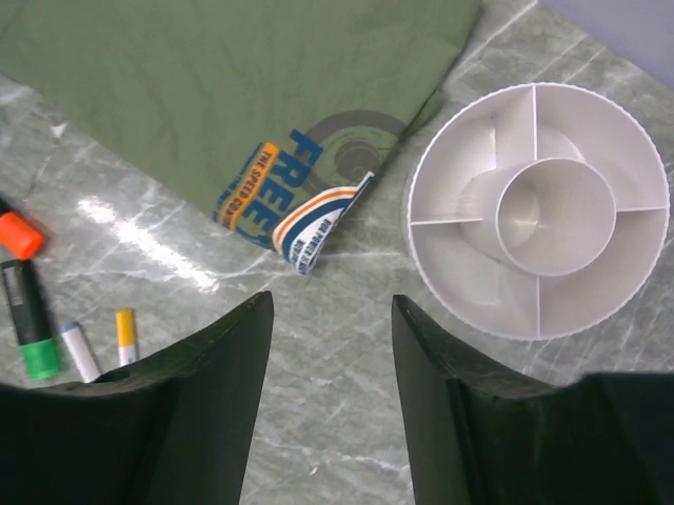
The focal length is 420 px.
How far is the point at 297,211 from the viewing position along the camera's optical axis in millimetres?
303

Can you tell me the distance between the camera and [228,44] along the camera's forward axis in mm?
311

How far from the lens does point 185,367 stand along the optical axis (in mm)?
80

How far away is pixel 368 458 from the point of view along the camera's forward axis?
1.190 feet

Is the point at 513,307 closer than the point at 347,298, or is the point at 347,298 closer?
the point at 513,307

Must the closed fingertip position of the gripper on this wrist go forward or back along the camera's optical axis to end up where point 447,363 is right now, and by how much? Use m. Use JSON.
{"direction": "back", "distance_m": 0.066}

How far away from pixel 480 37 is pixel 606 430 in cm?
34.6

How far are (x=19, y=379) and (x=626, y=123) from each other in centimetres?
51.3

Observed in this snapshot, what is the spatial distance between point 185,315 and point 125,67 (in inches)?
8.06

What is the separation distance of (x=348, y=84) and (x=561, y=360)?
0.282m

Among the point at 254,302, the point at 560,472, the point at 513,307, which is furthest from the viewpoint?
the point at 513,307

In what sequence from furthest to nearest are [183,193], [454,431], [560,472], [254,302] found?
[183,193]
[254,302]
[454,431]
[560,472]

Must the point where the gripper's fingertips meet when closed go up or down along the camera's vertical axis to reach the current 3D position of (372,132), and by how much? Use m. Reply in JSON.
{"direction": "up", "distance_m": 0.106}

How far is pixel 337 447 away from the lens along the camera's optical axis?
1.191ft

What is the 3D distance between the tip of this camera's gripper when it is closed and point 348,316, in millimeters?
203

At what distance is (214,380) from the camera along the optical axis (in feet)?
0.277

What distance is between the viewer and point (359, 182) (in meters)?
0.308

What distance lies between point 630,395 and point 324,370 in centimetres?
33.8

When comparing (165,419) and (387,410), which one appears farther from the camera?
(387,410)

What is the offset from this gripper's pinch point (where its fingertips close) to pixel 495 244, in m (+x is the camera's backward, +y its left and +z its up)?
(-0.077, -0.088, 0.022)

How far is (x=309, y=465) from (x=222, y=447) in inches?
12.37

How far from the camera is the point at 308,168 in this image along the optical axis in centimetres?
31.1

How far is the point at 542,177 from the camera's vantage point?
240 mm

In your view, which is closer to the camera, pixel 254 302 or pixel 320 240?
pixel 254 302

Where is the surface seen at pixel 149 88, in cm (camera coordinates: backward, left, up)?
(-32.0, 15.3, 12.6)

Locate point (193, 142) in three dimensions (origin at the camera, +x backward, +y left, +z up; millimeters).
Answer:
(-319, 117, 83)

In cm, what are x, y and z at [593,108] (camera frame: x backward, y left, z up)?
(-24.1, -14.6, 8.3)
